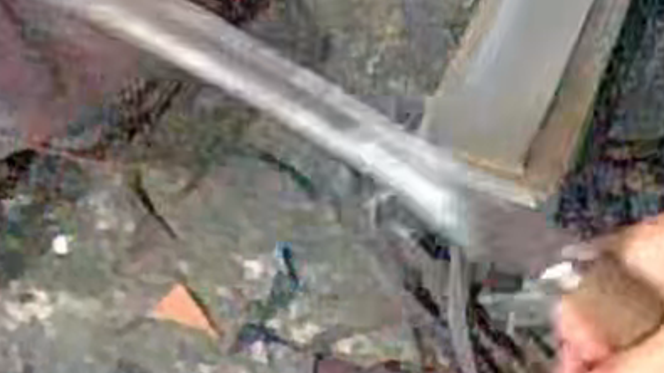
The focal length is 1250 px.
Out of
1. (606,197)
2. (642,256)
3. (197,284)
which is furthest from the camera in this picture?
(197,284)

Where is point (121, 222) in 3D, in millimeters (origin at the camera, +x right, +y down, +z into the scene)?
(-127, 22, 776)

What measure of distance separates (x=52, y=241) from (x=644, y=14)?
0.383 metres

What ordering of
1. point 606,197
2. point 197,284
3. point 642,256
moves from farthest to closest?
point 197,284
point 606,197
point 642,256

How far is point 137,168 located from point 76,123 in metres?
0.046

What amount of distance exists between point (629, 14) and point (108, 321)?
14.06 inches

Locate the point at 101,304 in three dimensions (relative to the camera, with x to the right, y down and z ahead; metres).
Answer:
(-0.137, 0.071, 0.761)

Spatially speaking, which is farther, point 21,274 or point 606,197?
point 21,274

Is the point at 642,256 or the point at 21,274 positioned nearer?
the point at 642,256

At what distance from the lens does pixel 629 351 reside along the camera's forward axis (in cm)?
44.0

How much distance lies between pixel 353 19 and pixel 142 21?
0.376 metres

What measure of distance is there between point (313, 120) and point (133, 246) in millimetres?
346

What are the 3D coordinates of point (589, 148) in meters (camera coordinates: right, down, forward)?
(0.143, -0.021, 0.688)

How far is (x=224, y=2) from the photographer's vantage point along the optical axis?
813 millimetres

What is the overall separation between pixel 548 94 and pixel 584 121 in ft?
0.094

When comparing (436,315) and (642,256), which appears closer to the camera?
(642,256)

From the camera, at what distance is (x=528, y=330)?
681 mm

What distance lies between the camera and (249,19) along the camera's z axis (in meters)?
0.808

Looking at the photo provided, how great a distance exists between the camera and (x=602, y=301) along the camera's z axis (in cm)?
44.8

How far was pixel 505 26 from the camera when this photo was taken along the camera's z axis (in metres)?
0.730

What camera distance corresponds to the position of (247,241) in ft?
2.457

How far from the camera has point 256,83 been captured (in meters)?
0.447

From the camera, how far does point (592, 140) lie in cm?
69.0
